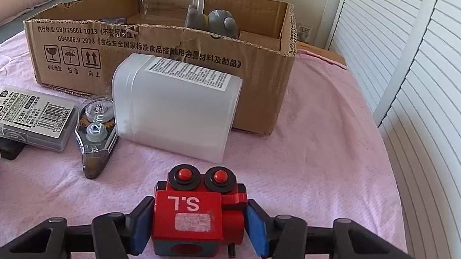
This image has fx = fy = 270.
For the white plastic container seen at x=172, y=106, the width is 3.3 inches.
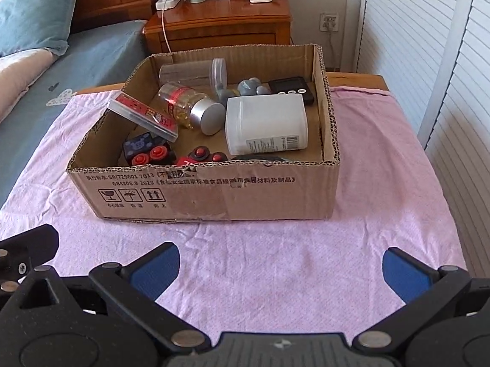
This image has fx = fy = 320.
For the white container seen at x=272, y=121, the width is 3.3 inches.
